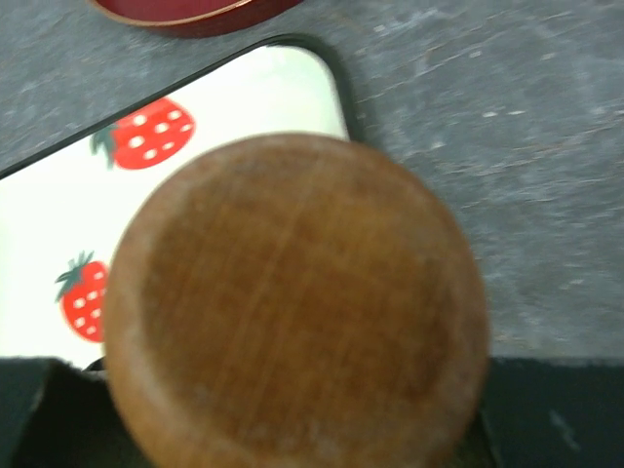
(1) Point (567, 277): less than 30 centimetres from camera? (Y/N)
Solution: Y
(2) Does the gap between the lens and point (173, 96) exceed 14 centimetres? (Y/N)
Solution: Y
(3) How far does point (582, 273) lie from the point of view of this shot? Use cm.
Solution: 17.5 centimetres
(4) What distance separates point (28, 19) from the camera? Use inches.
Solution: 14.2 inches
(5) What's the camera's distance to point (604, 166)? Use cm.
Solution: 18.2 centimetres
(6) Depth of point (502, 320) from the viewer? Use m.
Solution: 0.179 metres
